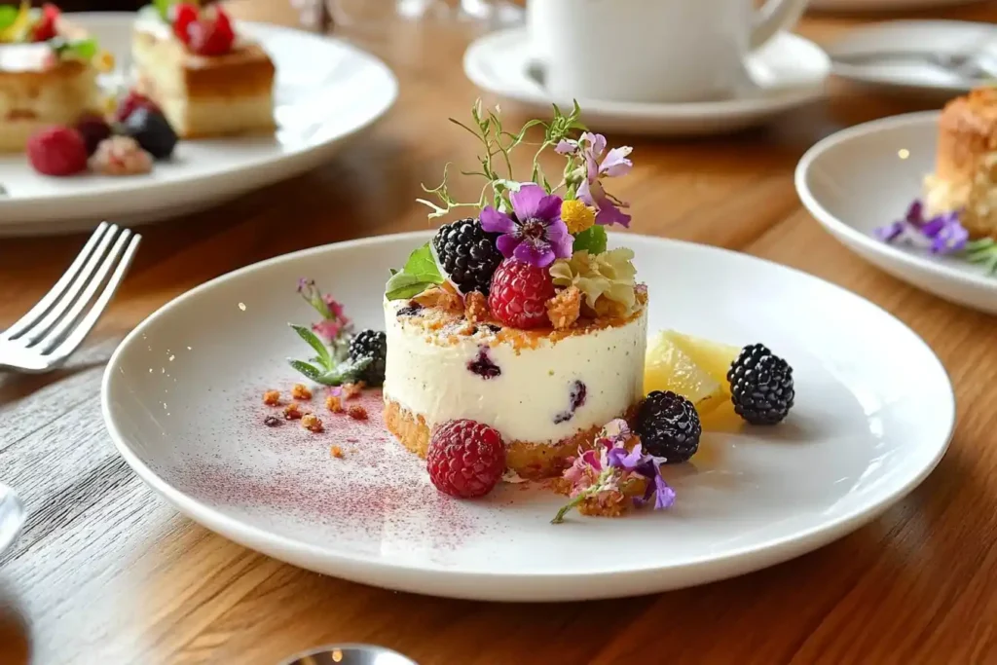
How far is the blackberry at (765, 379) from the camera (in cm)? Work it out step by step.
Edges: (760, 343), (760, 425)
Real size: about 2.2 cm
Apparent size = 425 - 343 = 82 px
Focal length: about 1710 px
Distance from the camera = focal length * real size / apparent size = 1710 * 2.2 / 82 = 45.9 cm
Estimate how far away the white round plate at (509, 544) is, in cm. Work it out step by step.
Edges: (101, 416), (955, 416)
Real size: about 22.3 cm
Apparent size = 955 - 101 = 854 px
Distance from the camera = focal length * real size / apparent size = 1710 * 22.3 / 854 = 44.7 cm
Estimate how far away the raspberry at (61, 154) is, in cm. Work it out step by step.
Edges: (26, 151), (86, 151)
Real size: about 2.3 cm
Apparent size = 86 - 26 = 60 px
Distance from the camera = focal length * real size / apparent size = 1710 * 2.3 / 60 = 65.5 cm
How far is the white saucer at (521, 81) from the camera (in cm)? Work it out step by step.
Edges: (467, 79), (827, 86)
Real size: about 15.7 cm
Apparent size = sqrt((827 - 467)^2 + (86 - 79)^2) = 360 px
Distance from the camera = focal length * real size / apparent size = 1710 * 15.7 / 360 = 74.6 cm
